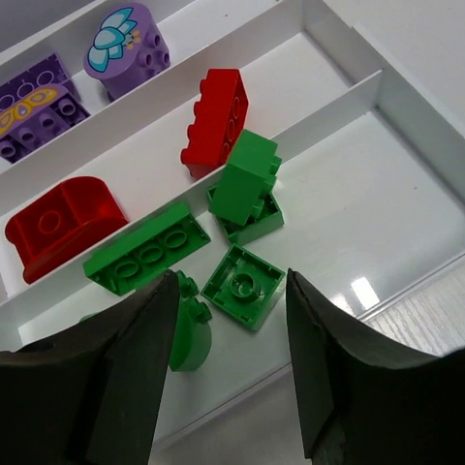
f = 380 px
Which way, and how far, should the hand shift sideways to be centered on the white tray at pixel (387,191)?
right: 8.5 cm

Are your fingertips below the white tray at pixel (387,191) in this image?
yes

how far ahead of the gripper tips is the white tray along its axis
7.5 cm

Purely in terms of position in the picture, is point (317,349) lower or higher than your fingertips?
lower

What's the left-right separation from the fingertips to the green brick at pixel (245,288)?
right: 0.5 cm

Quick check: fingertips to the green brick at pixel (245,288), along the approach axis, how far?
2.3 cm

